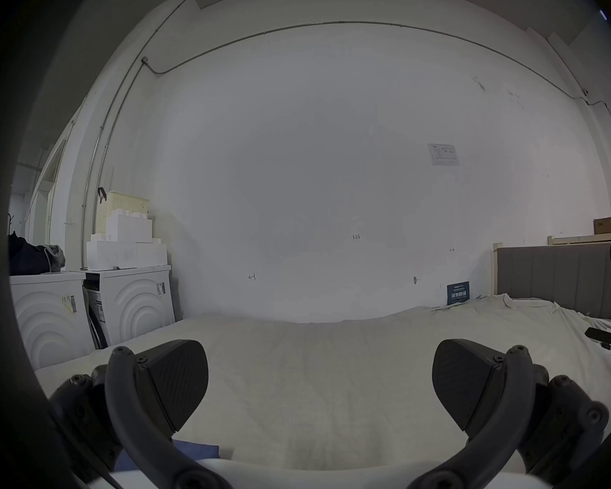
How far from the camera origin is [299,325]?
104.7 centimetres

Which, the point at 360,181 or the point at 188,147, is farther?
the point at 188,147

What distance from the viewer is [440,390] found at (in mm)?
62

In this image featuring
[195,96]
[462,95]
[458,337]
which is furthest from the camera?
[195,96]

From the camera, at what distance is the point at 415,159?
111.2 cm

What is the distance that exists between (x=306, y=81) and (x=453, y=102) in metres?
1.182

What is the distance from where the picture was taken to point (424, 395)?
0.360m

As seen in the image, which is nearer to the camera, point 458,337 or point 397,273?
point 458,337

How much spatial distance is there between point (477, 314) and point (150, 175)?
100.08 inches

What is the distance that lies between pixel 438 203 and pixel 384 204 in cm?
37.2

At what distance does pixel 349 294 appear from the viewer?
3.760 feet

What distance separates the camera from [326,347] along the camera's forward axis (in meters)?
0.747

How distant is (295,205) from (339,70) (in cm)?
117.7

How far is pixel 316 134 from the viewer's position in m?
1.215

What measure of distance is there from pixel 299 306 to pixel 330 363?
59.0 centimetres

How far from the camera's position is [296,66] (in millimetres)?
1265

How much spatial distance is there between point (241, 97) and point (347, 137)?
3.088 ft

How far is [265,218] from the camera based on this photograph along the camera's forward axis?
124.6cm

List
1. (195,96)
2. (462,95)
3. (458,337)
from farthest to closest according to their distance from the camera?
1. (195,96)
2. (462,95)
3. (458,337)

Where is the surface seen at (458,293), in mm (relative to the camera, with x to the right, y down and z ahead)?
(967, 323, 1036)

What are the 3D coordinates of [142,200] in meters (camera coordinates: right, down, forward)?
(-1.226, -0.320, 1.199)

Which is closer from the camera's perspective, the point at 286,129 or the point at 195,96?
the point at 286,129

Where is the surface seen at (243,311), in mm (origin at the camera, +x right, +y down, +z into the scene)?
(-405, 434, 1244)
